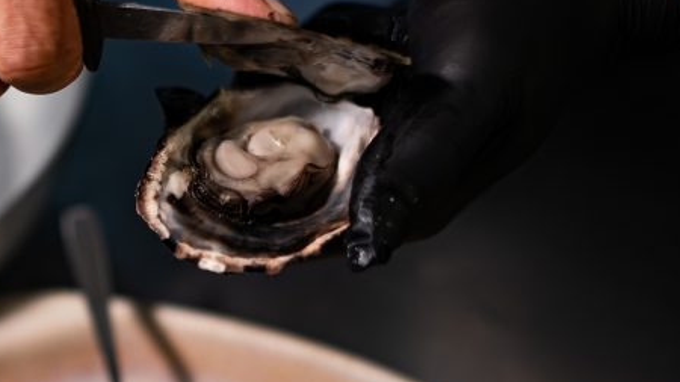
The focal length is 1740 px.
width (the open oyster with meat seen at (263,153)) (cm) = 6.8
